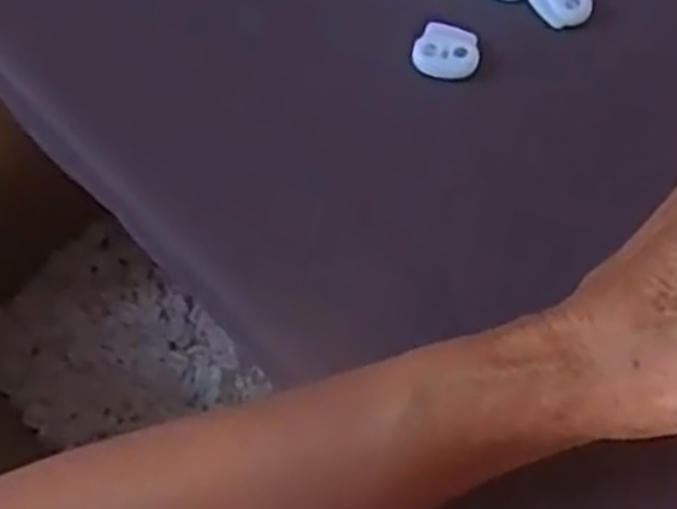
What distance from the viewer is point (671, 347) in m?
0.215

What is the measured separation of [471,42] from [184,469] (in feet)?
0.566

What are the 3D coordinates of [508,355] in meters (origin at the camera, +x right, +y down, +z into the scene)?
(0.043, 0.026, 0.231)

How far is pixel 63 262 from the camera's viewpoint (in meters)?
0.891

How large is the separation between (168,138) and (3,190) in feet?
1.666

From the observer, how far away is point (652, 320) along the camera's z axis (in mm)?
217

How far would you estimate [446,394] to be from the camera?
0.231m

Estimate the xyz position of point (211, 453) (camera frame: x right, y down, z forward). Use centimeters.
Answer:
(-3.3, 5.3, 25.1)

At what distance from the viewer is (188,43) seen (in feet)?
1.192

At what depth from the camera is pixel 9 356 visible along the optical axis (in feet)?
2.843

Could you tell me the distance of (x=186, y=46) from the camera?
36.4cm

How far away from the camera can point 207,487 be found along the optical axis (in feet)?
0.804

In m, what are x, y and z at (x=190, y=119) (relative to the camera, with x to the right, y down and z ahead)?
(-0.053, -0.049, 0.361)

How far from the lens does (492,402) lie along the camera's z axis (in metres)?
0.228
